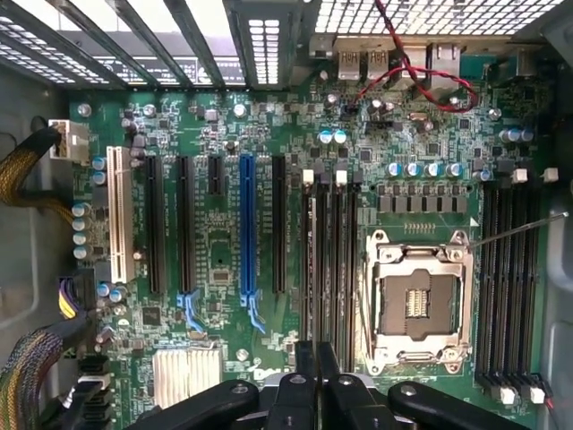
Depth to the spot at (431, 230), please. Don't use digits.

Two hundred forty millimetres

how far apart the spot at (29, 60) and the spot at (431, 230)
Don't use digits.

Two hundred fifty-three millimetres

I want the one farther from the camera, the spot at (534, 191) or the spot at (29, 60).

The spot at (534, 191)

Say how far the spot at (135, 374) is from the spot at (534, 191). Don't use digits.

Two hundred ninety-nine millimetres

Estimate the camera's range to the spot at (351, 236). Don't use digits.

Two hundred thirty-five millimetres

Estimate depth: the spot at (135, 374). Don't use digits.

Two hundred forty-three millimetres

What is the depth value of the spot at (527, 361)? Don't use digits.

Two hundred forty-five millimetres

